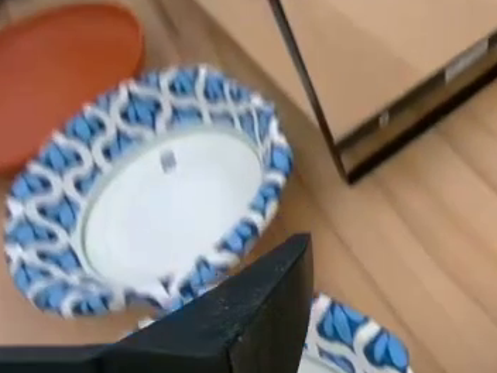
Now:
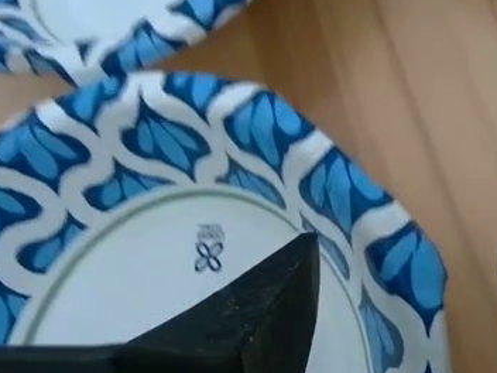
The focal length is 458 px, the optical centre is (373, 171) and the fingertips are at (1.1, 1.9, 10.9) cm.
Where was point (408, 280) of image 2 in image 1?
[389, 355]
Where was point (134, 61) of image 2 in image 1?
[200, 283]
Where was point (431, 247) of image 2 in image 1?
[396, 337]
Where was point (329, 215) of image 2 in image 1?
[338, 338]
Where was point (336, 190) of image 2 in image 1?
[339, 323]
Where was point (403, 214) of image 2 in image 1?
[376, 325]
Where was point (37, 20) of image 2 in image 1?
[96, 273]
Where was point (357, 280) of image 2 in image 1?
[361, 372]
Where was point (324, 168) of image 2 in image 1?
[330, 314]
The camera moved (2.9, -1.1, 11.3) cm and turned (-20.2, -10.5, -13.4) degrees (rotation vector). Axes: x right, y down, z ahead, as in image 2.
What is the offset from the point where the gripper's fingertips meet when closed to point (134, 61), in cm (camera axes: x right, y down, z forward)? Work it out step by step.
Same point in image 1: (200, 283)
Lens distortion: small
Without the rotation = (200, 283) rotated by (20.2, 10.5, 13.4) degrees = (290, 88)
Disparity in x = 290 - 134 = 156 px
Pixels from centre = 290 - 373 = -83 px
Depth = (focal length × move right - pixels from centre × move ahead) / disparity = (458 × 2.9 - (-83) × 11.3) / 156 = (1328.2 - (-937.9)) / 156 = 2266.1 / 156 = 14.5 cm
Right of the camera = (x - centre x) × depth / focal length = (134 - 373) × 14.5 / 458 = -7.6 cm
Down from the camera = (y - centre y) × depth / focal length = (61 - 171) × 14.5 / 458 = -3.5 cm
From the fingertips = (right, down, depth) - fingertips = (-7.6, -3.5, 14.5) - (1.1, 1.9, 10.9) = (-8.7, -5.4, 3.6) cm
Between the fingers? no
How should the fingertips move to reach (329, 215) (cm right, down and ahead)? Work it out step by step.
Same point in image 1: (338, 338)
Lens distortion: small
Without the rotation = (338, 338) rotated by (20.2, 10.5, 13.4) degrees = (405, 168)
Disparity in x = 405 - 329 = 76 px
Pixels from centre = 405 - 373 = 32 px
Depth = (focal length × move right - pixels from centre × move ahead) / disparity = (458 × 2.9 - 32 × 11.3) / 76 = (1328.2 - 361.6) / 76 = 966.6 / 76 = 12.7 cm
Right of the camera = (x - centre x) × depth / focal length = (329 - 373) × 12.7 / 458 = -1.2 cm
Down from the camera = (y - centre y) × depth / focal length = (215 - 171) × 12.7 / 458 = 1.2 cm
From the fingertips = (right, down, depth) - fingertips = (-1.2, 1.2, 12.7) - (1.1, 1.9, 10.9) = (-2.3, -0.7, 1.8) cm
Between the fingers? no
